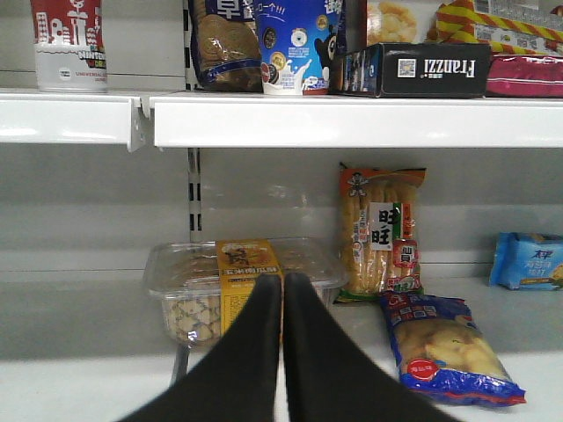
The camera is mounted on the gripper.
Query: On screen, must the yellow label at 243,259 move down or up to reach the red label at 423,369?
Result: down
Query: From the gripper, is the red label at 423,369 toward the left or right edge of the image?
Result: right
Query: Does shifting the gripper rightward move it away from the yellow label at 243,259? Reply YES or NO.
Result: YES
